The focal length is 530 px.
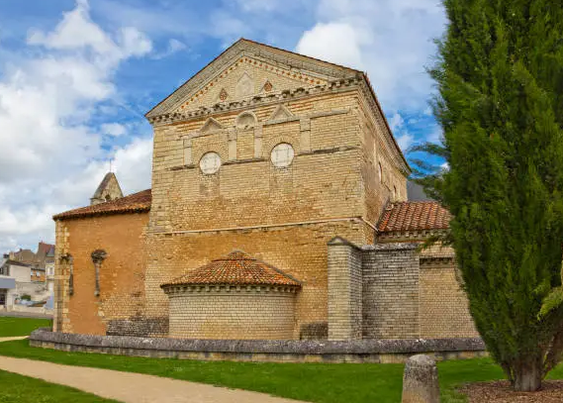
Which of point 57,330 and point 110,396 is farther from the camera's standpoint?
point 57,330

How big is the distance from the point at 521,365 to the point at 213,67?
55.4ft

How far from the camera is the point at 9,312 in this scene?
166ft

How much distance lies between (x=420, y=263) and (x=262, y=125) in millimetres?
8103

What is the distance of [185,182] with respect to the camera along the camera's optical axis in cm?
2212

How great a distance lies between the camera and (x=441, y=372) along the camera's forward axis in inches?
481

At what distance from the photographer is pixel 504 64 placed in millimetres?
10168

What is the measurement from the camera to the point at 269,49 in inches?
837

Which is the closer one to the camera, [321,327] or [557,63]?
[557,63]

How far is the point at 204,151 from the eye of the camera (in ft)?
72.3

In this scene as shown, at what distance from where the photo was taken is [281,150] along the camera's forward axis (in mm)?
20696

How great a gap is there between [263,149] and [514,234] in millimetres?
12560

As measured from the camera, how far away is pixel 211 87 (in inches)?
881

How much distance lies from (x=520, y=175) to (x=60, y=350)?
16.1m

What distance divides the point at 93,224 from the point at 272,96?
32.3 ft

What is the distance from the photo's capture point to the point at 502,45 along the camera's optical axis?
10203 millimetres

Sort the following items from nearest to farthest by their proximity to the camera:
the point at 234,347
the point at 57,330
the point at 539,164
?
1. the point at 539,164
2. the point at 234,347
3. the point at 57,330

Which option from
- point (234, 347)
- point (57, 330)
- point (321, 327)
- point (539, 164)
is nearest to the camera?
point (539, 164)

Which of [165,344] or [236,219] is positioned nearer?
[165,344]

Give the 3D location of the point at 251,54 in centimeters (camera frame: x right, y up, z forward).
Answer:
(-121, 599, 2169)

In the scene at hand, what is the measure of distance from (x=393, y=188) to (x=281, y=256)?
9.11m

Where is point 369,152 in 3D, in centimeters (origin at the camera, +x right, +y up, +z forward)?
(351, 193, 2112)

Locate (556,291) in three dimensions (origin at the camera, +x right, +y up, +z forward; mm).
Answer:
(4662, -1526, 8983)
